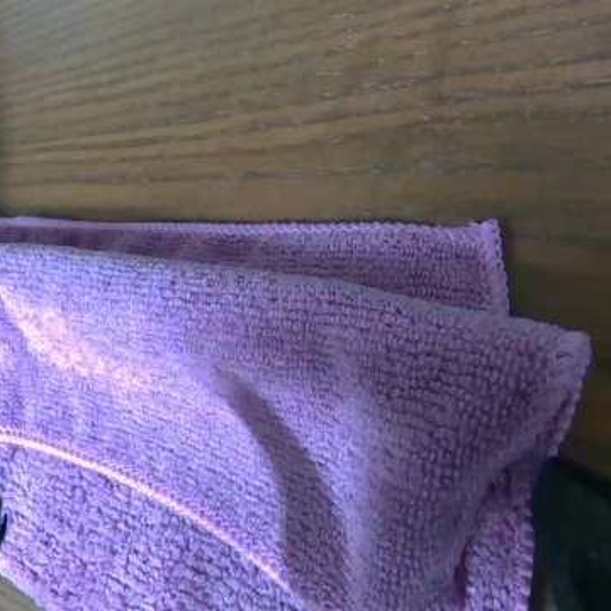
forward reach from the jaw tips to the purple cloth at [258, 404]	2.6 centimetres
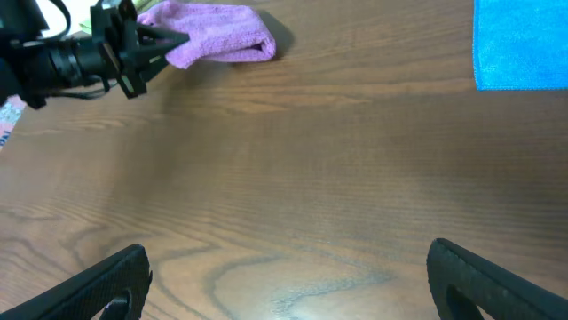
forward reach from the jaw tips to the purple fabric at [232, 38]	32.6 centimetres
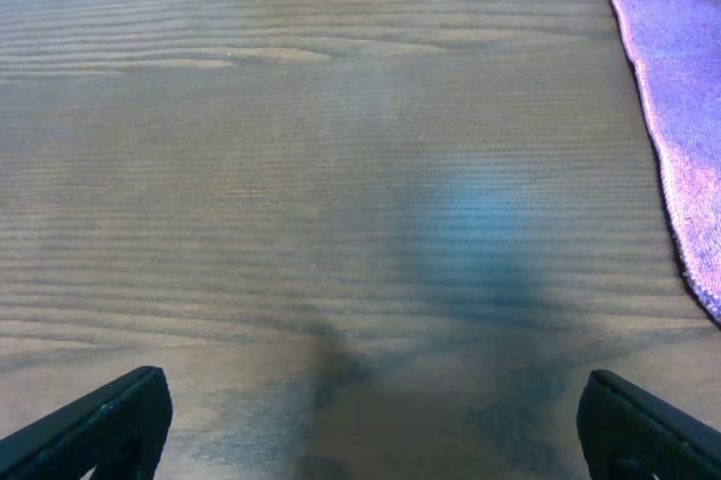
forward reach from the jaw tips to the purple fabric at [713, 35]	21.9 centimetres
